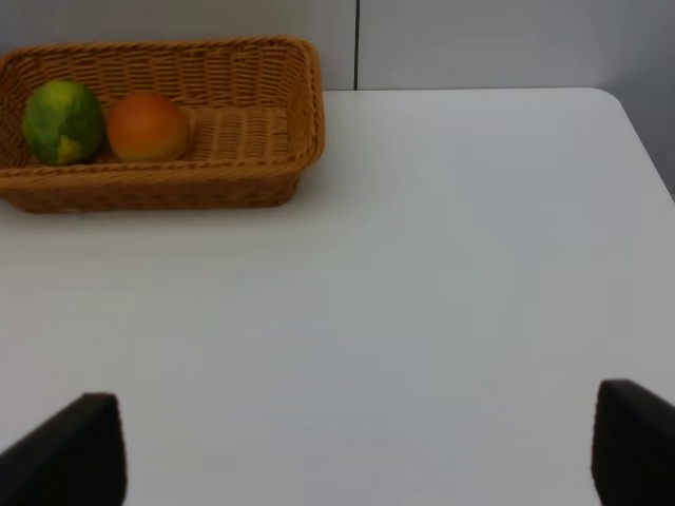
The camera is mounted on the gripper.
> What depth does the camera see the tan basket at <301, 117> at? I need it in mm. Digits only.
575
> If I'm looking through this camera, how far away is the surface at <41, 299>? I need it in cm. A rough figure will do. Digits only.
48
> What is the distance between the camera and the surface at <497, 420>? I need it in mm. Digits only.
407
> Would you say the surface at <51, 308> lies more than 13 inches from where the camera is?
Yes.
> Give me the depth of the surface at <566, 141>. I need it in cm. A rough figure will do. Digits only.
61
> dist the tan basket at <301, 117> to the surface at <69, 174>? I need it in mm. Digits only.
201
